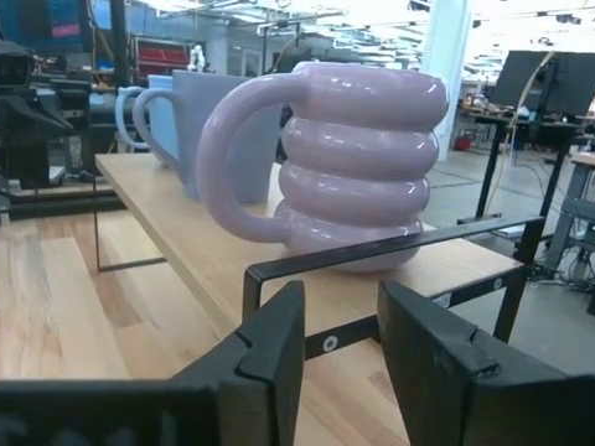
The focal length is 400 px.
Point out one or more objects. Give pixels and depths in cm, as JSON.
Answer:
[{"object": "purple mug", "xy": [352, 156], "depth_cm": 19.7}]

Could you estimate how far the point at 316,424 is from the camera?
0.31 meters

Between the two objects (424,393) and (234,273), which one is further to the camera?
(234,273)

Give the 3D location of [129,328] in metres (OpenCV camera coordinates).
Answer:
(-0.169, 0.107, 0.406)

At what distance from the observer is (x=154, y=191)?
349 mm

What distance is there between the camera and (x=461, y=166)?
5.04m

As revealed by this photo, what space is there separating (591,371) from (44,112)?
7.649ft

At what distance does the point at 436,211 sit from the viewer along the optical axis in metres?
3.32

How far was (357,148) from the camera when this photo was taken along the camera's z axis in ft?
0.64

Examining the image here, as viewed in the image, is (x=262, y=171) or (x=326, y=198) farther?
(x=262, y=171)

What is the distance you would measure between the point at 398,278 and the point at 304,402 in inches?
6.48

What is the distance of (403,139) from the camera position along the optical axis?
0.20 meters

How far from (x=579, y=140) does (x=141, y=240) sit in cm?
285.4

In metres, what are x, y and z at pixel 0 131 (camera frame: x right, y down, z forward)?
(-0.368, -0.113, 0.500)

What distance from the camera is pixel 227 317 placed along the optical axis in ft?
0.59

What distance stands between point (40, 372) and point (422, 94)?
0.36 meters

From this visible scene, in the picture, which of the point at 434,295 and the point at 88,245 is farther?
the point at 88,245

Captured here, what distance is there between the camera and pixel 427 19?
487.9cm
